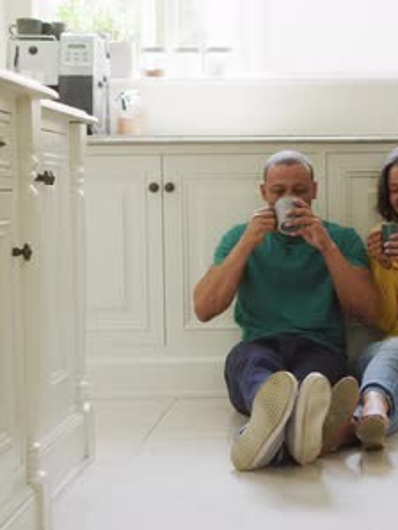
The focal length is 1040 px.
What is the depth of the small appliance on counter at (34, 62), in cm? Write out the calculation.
Endpoints: (46, 35), (46, 86)
Real size: about 16.6 cm
Apparent size = 86 - 35 = 51 px
Depth = focal length * real size / apparent size = 1040 * 16.6 / 51 = 338.5 cm
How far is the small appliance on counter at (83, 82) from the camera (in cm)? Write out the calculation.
Endpoints: (93, 34), (93, 132)
Real size: about 31.8 cm
Apparent size = 132 - 34 = 98 px
Depth = focal length * real size / apparent size = 1040 * 31.8 / 98 = 337.5 cm
